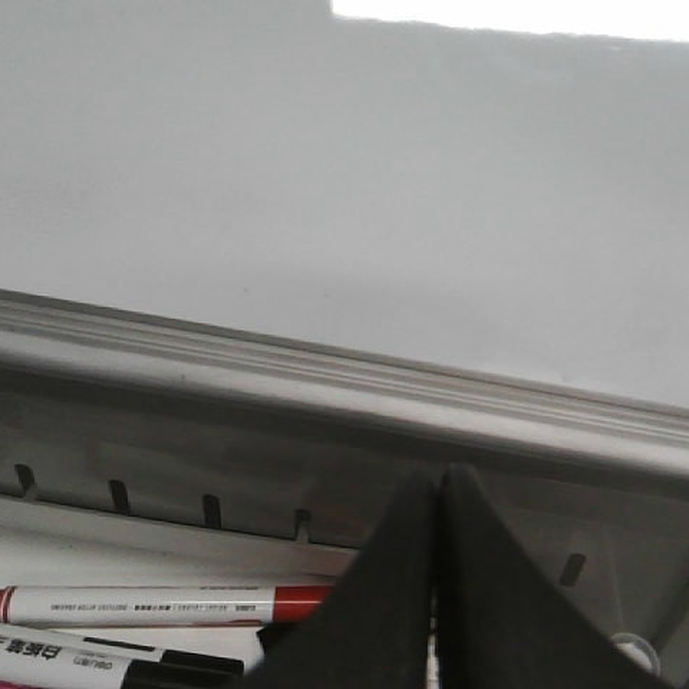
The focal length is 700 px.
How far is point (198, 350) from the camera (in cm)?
19.9
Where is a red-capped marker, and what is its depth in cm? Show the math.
Pixel: (154, 605)
Opposite edges: (157, 588), (158, 627)
Size in the image = √((158 - 157)² + (627 - 588)²) = 39 px
Physical size ≈ 1.6 cm
Depth = focal length · physical size / size in the image = 700 · 1.6 / 39 = 28.7 cm
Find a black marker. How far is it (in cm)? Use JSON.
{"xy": [96, 665], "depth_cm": 26.9}
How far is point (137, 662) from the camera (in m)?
0.27
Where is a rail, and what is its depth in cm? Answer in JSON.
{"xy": [412, 389], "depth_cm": 19.9}
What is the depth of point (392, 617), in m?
0.07
